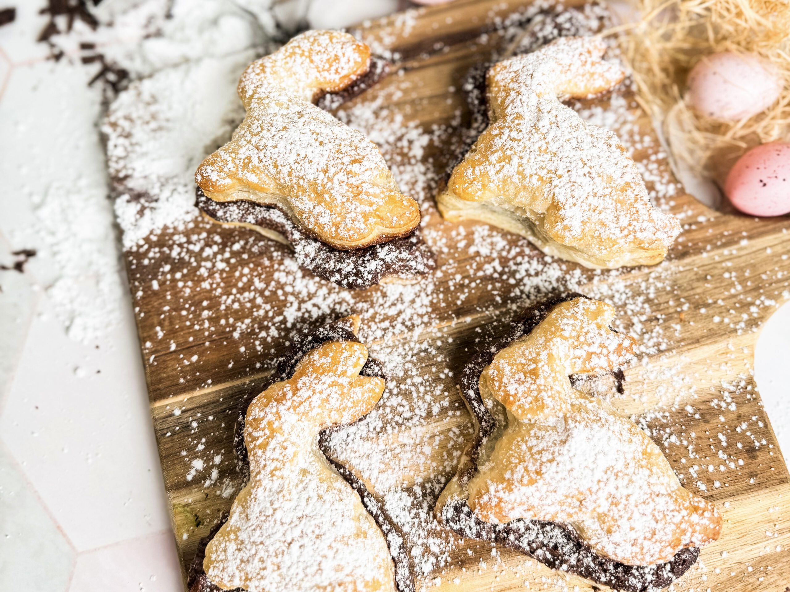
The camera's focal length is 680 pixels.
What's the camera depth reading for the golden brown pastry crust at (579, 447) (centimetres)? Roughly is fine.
The golden brown pastry crust at (579, 447) sits about 20 cm away.

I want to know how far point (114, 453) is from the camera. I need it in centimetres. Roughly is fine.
Estimated at 24 cm.

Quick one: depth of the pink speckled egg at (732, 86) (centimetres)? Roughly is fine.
Roughly 24 cm.

